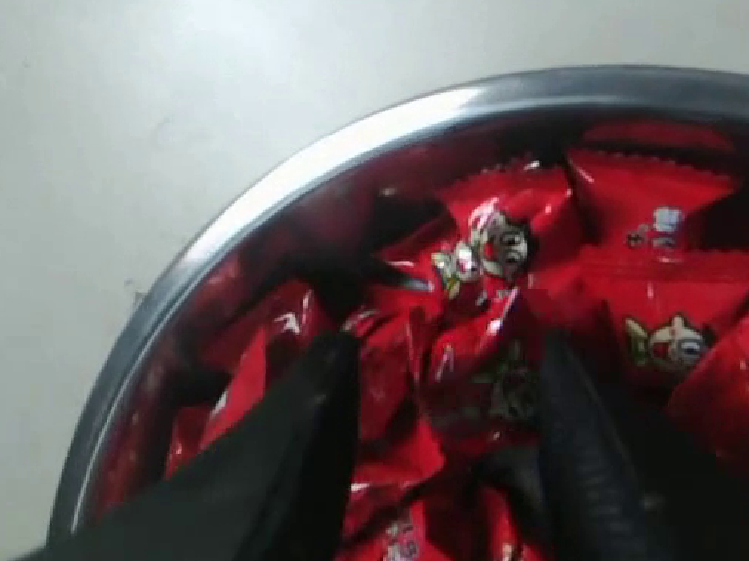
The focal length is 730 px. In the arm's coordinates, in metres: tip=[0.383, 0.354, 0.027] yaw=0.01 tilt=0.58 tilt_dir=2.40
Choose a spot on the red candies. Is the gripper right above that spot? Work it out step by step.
Red candies: at (632, 307)
Where the gripper would land: (495, 357)
Offset right in the image: about 0.025 m
Offset up in the image: about 0.012 m
Image right, in the arm's axes = (cos(yaw), sin(yaw)) = (cos(0.01), sin(0.01)) = (1.000, 0.010)
Image up, in the arm's axes = (-sin(yaw), cos(yaw)) = (-0.010, 1.000)
Move = offset right * image right + offset up * image up = 0.025 * (1.000, 0.010) + 0.012 * (-0.010, 1.000) = (0.025, 0.012) m
Goal = tip + move = (0.383, 0.354) + (0.025, 0.012) = (0.408, 0.366) m
Length of the move = sqrt(0.025^2 + 0.012^2) = 0.028 m
Lined up (within 0.02 m)? 0.028 >= 0.02, so no
